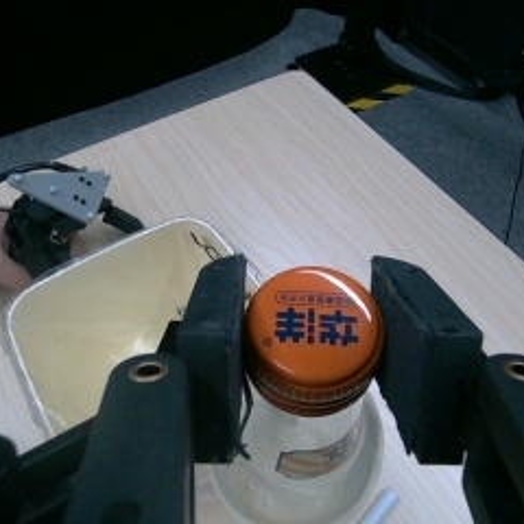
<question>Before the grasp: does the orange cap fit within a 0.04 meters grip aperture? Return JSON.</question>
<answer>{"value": true}</answer>
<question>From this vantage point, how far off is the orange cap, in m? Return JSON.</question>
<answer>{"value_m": 0.088}</answer>
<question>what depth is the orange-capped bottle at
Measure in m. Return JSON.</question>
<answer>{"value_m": 0.082}</answer>
